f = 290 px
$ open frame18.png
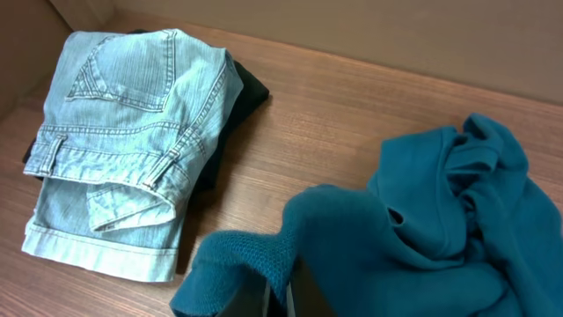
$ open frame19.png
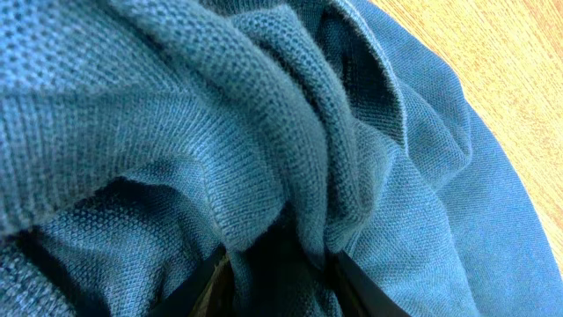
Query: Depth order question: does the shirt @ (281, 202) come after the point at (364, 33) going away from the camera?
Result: No
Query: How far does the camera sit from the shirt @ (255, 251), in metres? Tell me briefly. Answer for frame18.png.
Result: 0.080 meters or so.
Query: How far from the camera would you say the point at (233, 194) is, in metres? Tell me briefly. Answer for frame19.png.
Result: 0.081 meters or so.
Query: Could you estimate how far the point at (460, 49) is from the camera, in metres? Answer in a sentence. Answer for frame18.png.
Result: It's 0.407 meters away.
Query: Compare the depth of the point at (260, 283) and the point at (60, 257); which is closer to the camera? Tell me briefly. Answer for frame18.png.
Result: The point at (260, 283), by the look of it.
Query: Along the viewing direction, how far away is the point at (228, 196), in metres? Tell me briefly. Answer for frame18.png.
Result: Roughly 0.379 meters from the viewpoint.
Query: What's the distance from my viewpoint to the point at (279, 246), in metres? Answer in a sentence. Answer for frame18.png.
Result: That's 0.082 meters.
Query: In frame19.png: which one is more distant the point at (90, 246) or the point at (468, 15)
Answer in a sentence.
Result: The point at (468, 15) sits farther back.
